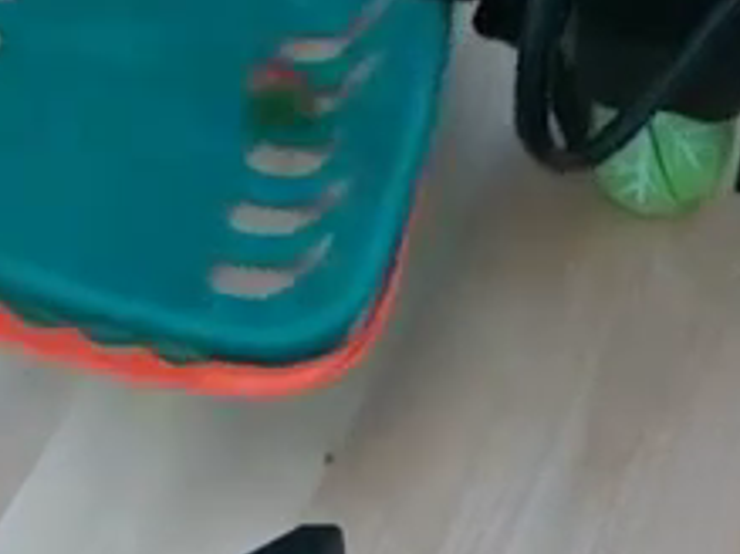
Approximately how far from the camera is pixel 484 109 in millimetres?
434

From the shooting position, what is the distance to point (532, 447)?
14.48 inches

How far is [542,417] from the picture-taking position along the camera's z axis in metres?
0.372

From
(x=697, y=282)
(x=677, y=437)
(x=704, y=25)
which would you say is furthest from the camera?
(x=697, y=282)

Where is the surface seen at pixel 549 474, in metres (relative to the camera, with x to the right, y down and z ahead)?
(0.061, 0.067, 0.363)

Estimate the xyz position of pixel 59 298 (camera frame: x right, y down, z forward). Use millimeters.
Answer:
(-78, 7, 304)

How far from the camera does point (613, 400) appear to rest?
0.371m

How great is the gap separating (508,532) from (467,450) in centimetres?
3.2

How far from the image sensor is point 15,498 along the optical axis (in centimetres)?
39.1

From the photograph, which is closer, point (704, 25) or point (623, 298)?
point (704, 25)

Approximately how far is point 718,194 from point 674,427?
95mm

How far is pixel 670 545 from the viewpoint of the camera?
34.4cm

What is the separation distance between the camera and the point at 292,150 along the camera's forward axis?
0.399 m

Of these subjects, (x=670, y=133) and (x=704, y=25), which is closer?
(x=704, y=25)

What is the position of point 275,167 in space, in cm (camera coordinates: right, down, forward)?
(-3.0, -3.7, 39.7)

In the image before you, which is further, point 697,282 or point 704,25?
point 697,282

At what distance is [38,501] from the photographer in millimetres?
389

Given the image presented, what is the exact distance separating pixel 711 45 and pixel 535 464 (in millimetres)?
160

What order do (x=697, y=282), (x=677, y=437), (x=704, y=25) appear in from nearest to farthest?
(x=704, y=25) → (x=677, y=437) → (x=697, y=282)

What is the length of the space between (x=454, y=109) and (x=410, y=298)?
0.272ft

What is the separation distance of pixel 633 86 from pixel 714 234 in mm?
130

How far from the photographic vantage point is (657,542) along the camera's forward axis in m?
0.345

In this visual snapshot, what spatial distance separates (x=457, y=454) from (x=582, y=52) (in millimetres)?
149
